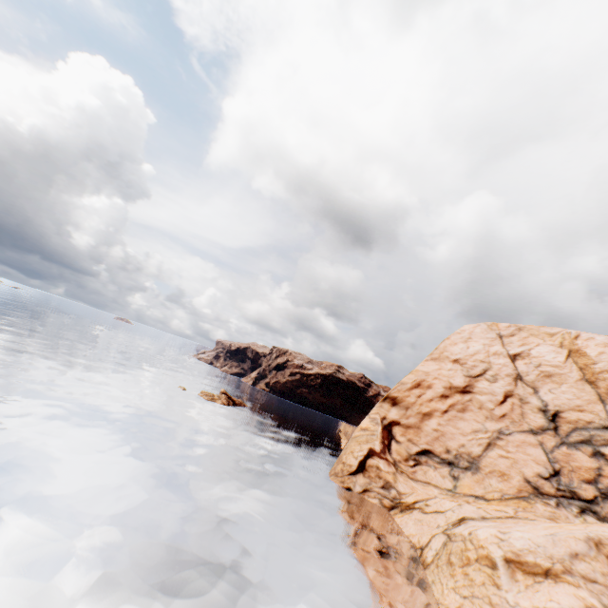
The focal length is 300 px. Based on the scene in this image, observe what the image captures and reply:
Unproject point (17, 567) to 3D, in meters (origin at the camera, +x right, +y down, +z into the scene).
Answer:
(-10.75, 9.89, 11.41)

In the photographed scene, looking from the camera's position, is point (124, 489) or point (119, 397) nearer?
point (124, 489)

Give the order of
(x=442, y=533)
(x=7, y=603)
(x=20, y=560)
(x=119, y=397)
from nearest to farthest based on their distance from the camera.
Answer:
(x=7, y=603) → (x=20, y=560) → (x=442, y=533) → (x=119, y=397)

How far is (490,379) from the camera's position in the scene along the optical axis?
42219mm

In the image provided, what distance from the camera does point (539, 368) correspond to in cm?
3994

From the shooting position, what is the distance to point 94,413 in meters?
29.3

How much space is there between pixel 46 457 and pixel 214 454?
1368 cm

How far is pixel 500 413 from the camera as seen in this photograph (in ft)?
126

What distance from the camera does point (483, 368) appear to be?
43.8 meters

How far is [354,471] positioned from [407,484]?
20.3ft

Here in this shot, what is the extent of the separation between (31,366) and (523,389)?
6259 cm

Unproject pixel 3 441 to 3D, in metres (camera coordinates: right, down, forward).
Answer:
(-19.12, 8.73, 19.33)

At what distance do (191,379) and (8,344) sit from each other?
33.7 m

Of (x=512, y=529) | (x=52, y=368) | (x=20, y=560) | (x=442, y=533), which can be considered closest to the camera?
(x=20, y=560)

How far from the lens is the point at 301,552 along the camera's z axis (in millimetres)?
18406

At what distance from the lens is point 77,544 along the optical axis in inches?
527

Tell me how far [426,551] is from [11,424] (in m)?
31.8

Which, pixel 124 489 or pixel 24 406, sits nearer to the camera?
pixel 124 489

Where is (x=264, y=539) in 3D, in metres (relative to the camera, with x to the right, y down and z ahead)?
(-2.40, 14.28, 18.47)

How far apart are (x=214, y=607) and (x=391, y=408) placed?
3557 centimetres

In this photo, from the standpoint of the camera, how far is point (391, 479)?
33.3 meters

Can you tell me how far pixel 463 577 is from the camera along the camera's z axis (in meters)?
18.0
